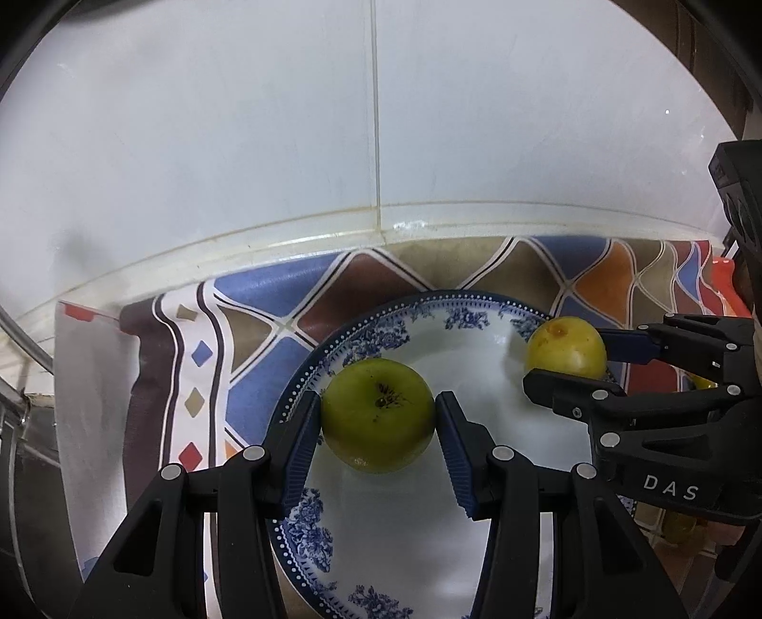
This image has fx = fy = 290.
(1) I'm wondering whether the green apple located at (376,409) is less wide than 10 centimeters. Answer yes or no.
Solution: yes
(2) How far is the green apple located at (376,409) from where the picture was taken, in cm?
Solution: Looks like 10.0 centimeters.
